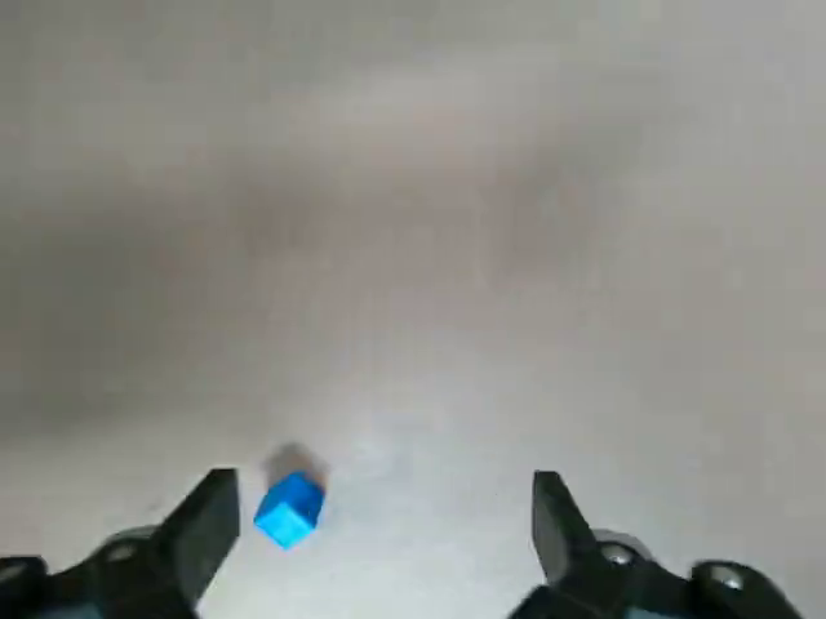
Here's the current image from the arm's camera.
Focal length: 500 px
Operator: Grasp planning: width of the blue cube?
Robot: Approximately 2.7 cm.
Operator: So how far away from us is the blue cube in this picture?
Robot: Approximately 21.5 cm.
